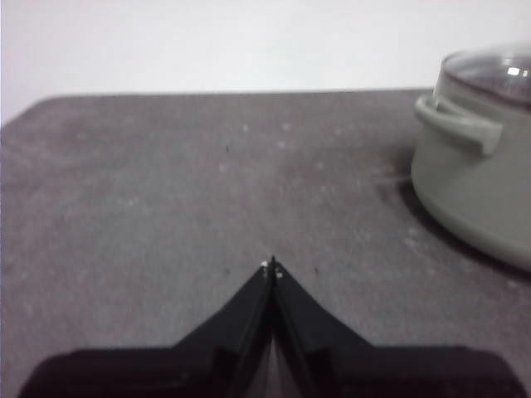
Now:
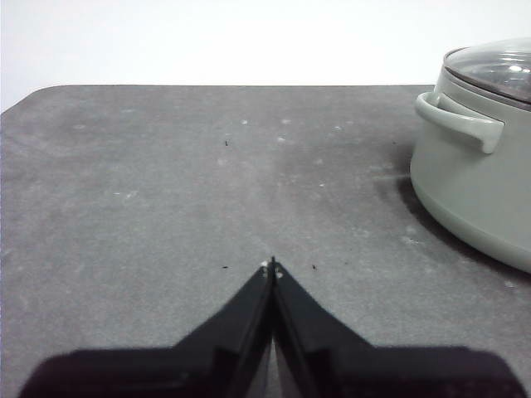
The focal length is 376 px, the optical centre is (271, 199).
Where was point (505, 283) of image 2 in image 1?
[508, 283]
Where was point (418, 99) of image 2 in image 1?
[417, 103]
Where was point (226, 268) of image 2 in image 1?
[228, 272]
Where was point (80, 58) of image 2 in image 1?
[82, 68]
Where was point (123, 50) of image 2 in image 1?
[124, 60]
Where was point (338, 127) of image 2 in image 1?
[338, 131]
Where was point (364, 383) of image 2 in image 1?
on the gripper
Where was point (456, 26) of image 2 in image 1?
[454, 30]
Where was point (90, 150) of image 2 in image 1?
[92, 158]
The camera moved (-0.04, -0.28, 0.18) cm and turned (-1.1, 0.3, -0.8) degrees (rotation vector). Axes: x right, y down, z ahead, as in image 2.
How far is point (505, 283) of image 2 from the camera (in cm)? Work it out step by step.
Same point in image 1: (508, 283)
Lens distortion: small
Without the rotation = (508, 283) rotated by (1.1, -0.3, 0.8) degrees = (503, 278)
Shift in y = 278 − 283 = -5 px, too small to triangulate
Depth ≈ 30.1 cm
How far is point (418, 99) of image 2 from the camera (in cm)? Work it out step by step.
Same point in image 1: (417, 103)
Lens distortion: small
Without the rotation = (417, 103) rotated by (1.1, -0.3, 0.8) degrees = (417, 98)
Shift in x = 417 − 418 = -1 px, too small to triangulate
Depth ≈ 30.1 cm
